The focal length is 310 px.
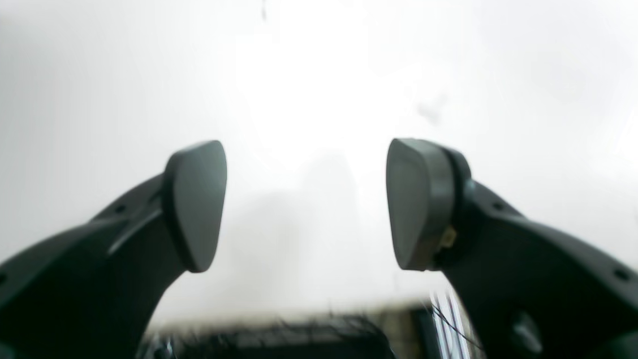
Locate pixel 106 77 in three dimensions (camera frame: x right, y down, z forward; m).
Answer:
(-0.127, -0.061, 0.181)

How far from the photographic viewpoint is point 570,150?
144 millimetres

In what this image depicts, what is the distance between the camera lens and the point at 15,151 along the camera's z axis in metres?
0.19

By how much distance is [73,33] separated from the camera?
0.19 metres

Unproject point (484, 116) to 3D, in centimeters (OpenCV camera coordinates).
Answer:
(8.1, -3.1, 15.0)

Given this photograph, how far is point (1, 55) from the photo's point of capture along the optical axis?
19.6 centimetres

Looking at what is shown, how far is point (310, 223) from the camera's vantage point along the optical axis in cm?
15.7

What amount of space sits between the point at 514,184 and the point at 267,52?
0.14 m

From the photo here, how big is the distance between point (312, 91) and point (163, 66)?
90 millimetres

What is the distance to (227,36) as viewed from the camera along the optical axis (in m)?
0.17

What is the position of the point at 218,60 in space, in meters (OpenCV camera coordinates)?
(-0.057, -0.067, 0.171)

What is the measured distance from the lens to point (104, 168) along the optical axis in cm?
17.7

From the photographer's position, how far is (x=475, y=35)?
6.08 inches

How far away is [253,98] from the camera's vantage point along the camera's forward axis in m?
0.17

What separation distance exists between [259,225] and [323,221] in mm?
34

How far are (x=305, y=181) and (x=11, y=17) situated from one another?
0.23m

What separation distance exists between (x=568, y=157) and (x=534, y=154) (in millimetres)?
15

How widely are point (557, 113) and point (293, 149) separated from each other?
12.8 centimetres
